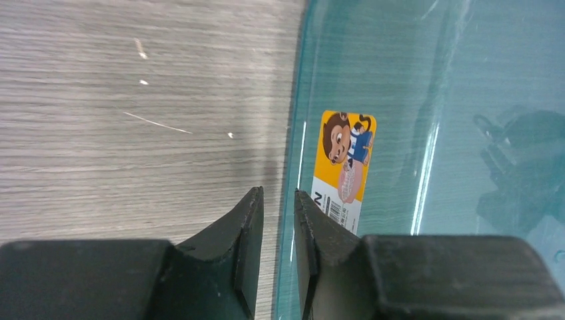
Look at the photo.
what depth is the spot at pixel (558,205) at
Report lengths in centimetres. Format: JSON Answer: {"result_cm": 25.9}
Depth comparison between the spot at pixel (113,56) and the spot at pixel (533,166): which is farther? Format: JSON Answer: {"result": "spot at pixel (533,166)"}
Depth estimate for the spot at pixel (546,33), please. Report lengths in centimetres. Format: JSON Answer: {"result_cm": 22.3}
